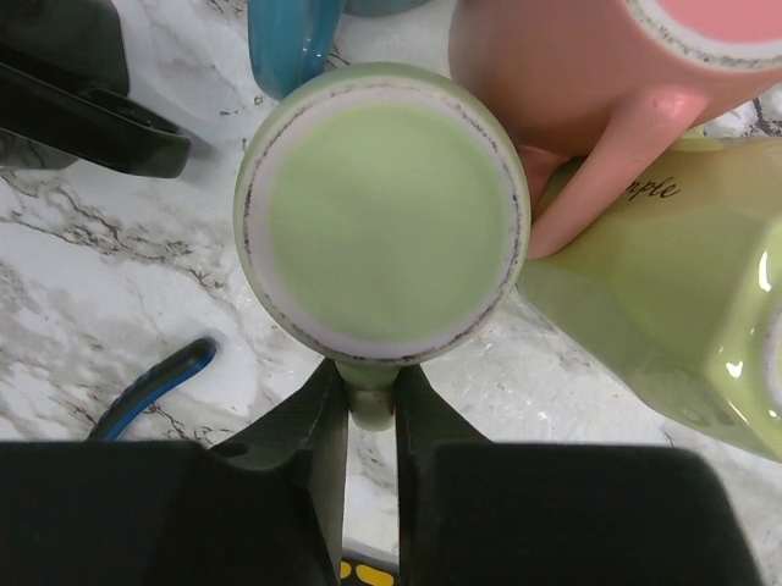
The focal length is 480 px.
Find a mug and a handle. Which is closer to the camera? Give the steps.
Mug: at (381, 208), depth ≈ 9.8 cm
Handle: at (291, 33), depth ≈ 11.9 cm
Comparison: 9.8 < 11.9
Closer: mug
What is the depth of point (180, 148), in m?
0.156
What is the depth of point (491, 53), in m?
0.133
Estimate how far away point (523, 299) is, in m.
0.202
